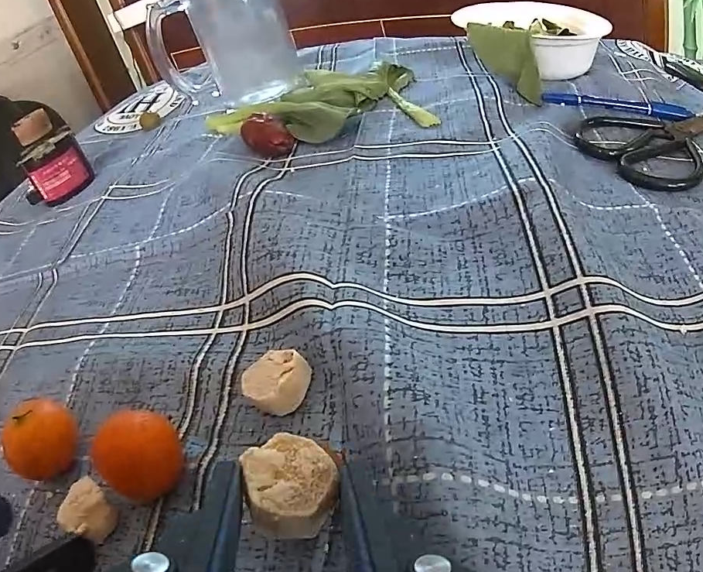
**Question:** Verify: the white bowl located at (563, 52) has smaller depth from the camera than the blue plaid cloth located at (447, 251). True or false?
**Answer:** false

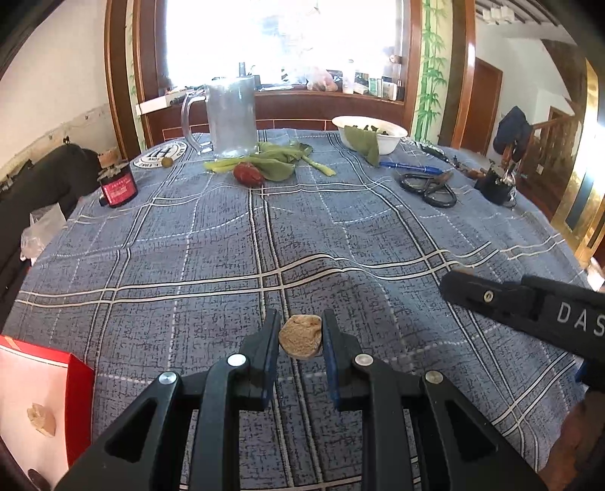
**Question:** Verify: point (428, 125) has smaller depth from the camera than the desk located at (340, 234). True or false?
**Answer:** false

